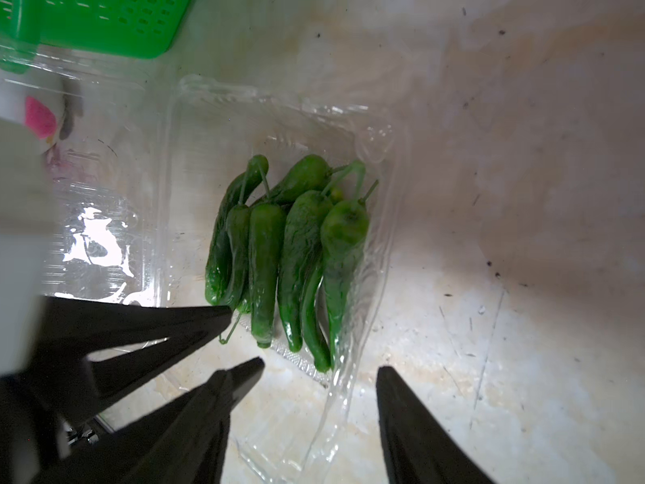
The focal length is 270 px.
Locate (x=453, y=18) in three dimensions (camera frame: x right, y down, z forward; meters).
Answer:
(0.057, -0.092, 0.124)

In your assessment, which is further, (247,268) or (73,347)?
(247,268)

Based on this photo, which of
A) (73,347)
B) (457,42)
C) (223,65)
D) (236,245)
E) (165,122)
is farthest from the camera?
(165,122)

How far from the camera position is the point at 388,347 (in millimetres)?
160

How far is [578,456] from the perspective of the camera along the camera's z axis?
126 mm

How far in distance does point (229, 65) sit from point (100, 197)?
0.812 feet

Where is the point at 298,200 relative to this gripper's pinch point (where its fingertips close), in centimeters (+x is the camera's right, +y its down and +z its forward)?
(-0.4, -6.9, 4.0)

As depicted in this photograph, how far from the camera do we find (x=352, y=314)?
16.8 cm

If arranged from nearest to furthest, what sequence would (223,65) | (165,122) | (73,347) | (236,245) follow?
1. (73,347)
2. (236,245)
3. (223,65)
4. (165,122)

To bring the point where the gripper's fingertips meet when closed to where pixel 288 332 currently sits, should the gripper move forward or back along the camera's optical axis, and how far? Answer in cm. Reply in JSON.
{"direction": "forward", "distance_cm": 7.0}

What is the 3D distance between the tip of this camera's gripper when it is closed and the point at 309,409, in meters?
0.115

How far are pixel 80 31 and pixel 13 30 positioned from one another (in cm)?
3.5

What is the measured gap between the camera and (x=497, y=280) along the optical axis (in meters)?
0.131

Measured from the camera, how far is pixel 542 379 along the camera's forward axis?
0.421 feet

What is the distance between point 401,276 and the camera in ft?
0.494

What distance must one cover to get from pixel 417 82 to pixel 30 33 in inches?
7.94

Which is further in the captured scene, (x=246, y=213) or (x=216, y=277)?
(x=216, y=277)

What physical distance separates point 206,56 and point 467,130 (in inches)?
7.41

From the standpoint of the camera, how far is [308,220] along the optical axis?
133 millimetres

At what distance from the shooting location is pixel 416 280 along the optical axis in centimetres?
14.7

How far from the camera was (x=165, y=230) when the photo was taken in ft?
0.823

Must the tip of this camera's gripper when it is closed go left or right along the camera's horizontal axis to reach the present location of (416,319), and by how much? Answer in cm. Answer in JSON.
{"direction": "right", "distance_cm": 5.7}

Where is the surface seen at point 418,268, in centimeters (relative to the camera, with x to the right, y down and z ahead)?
(4.9, 1.3, 14.6)

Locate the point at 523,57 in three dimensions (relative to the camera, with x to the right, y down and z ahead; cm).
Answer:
(8.0, -7.0, 11.6)

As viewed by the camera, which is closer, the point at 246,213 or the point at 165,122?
the point at 246,213

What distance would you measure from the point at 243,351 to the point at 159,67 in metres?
0.240

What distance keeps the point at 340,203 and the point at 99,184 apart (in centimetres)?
33.7
